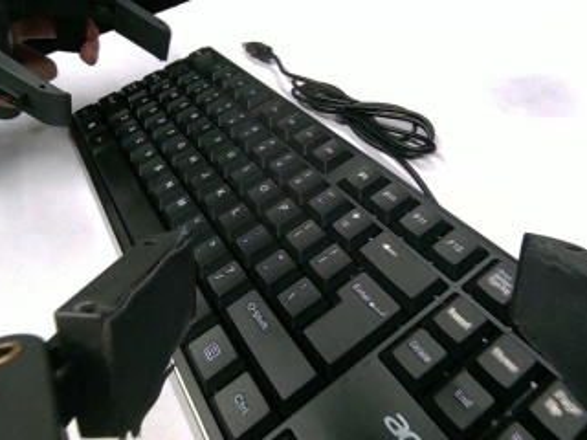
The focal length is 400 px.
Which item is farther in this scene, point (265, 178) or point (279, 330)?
point (265, 178)

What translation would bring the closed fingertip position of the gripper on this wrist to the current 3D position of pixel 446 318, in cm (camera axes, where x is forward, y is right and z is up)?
(2.4, 3.9, -2.8)

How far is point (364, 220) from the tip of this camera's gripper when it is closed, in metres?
0.064

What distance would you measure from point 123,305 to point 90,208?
8.40 inches

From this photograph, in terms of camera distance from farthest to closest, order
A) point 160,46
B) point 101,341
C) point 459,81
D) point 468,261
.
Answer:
point 160,46 > point 459,81 > point 468,261 > point 101,341

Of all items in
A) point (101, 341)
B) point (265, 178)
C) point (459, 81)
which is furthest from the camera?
point (459, 81)

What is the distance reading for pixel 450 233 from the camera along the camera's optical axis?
0.158m

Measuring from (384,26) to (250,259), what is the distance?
263 millimetres

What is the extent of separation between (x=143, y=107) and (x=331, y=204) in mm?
178

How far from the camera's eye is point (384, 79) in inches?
11.17

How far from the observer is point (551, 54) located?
264 millimetres

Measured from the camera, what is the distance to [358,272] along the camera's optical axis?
0.531 ft

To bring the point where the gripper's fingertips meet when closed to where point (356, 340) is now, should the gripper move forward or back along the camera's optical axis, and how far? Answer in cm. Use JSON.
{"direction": "forward", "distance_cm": 2.8}

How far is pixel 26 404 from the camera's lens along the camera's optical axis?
51 mm

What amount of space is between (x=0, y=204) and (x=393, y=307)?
273 mm

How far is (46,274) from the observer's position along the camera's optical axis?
0.732ft

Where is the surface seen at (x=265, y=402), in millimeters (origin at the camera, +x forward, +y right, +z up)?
(134, -9, -61)

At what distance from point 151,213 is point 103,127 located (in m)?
0.111

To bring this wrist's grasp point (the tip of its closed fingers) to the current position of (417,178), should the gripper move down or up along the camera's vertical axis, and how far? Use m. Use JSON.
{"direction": "up", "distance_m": 0.028}

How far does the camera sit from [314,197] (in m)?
0.196

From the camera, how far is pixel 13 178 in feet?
0.970

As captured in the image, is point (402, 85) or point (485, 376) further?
point (402, 85)

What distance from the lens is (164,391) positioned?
0.536 feet

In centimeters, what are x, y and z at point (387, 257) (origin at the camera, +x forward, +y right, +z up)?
(15.8, 3.8, -1.5)

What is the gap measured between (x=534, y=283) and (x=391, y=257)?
7.7cm

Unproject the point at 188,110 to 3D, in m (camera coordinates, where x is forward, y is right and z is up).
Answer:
(0.271, -0.070, 0.073)
